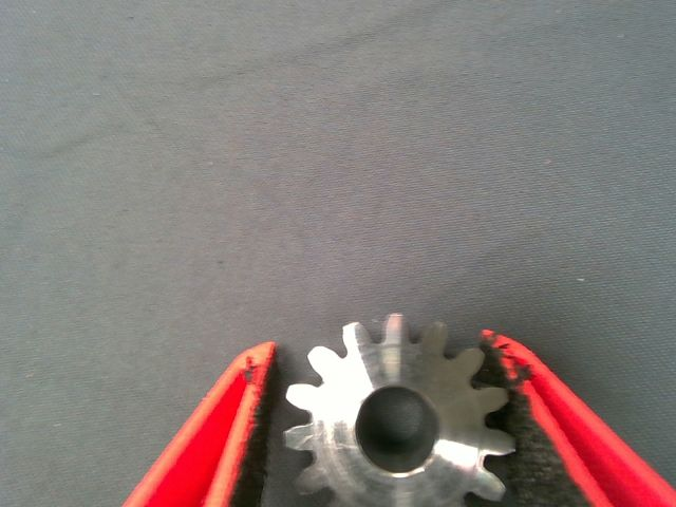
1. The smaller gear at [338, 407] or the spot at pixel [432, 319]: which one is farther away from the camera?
The spot at pixel [432, 319]
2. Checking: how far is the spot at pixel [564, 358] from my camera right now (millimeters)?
94 mm
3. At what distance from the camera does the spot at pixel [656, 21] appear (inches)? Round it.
4 in
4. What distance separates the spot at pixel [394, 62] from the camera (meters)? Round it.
0.11 m
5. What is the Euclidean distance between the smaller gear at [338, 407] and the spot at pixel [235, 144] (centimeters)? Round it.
7 cm
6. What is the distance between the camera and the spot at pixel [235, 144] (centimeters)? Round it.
11 cm
